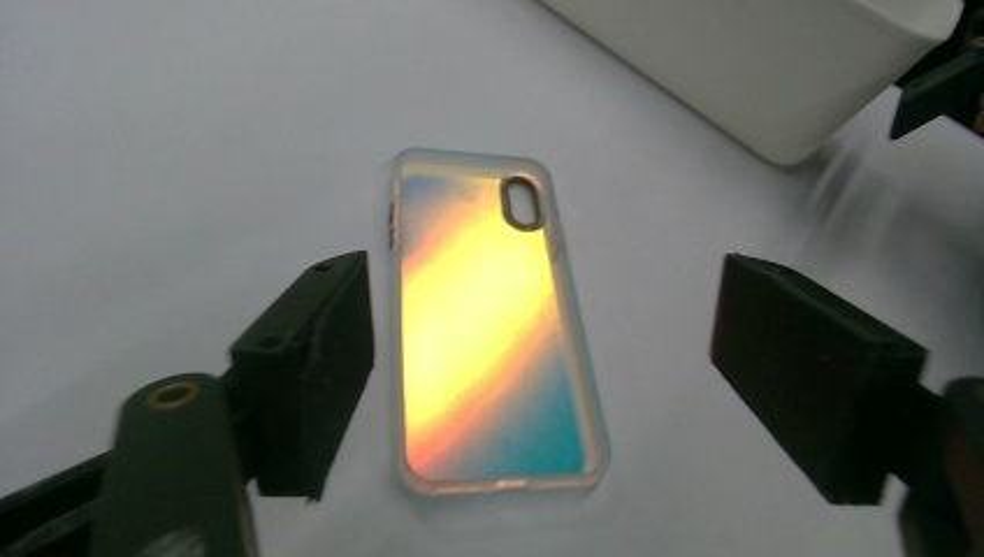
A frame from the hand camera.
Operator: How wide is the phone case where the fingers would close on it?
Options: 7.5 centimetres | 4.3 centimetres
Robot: 7.5 centimetres
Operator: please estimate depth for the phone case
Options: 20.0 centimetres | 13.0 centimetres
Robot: 20.0 centimetres
